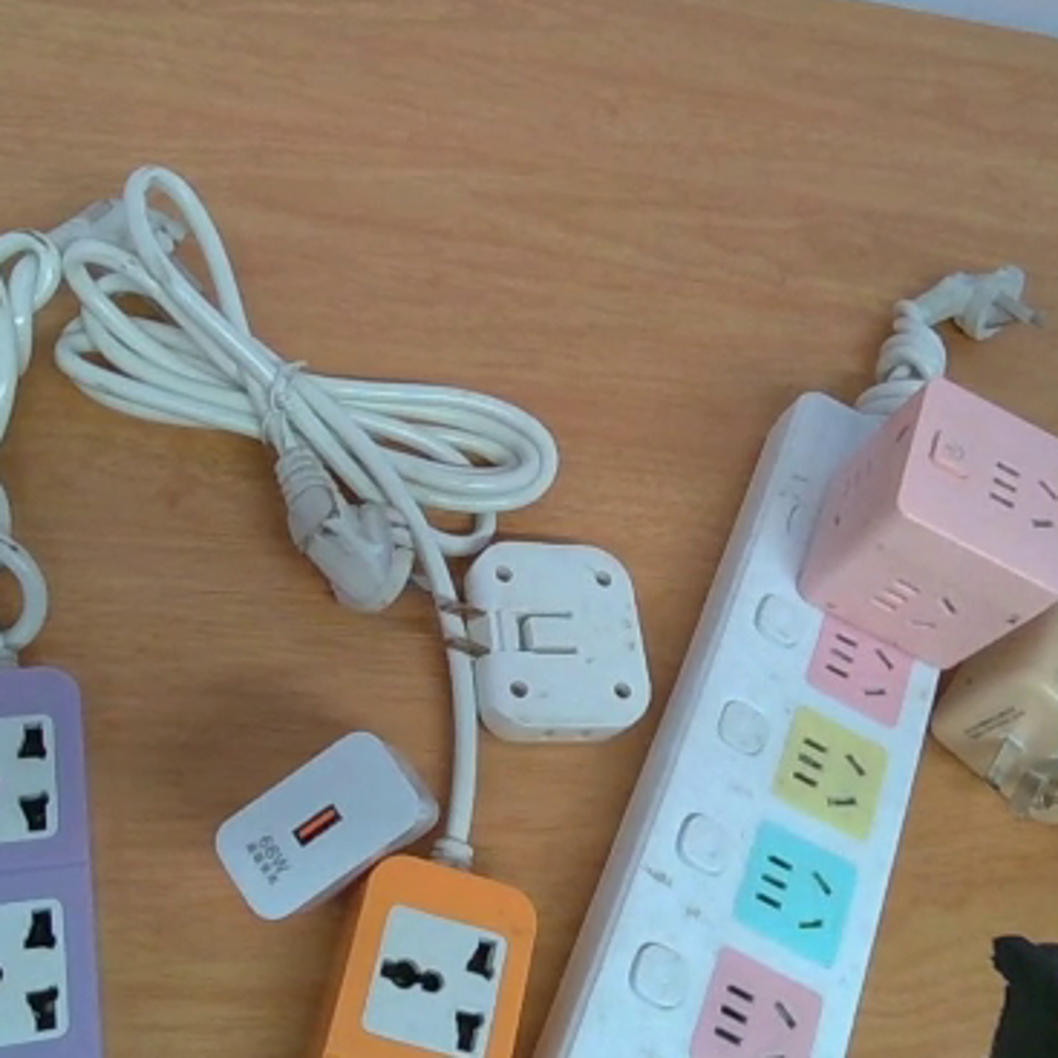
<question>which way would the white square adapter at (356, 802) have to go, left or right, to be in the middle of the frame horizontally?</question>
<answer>Right</answer>
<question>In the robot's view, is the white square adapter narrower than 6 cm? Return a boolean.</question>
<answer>True</answer>
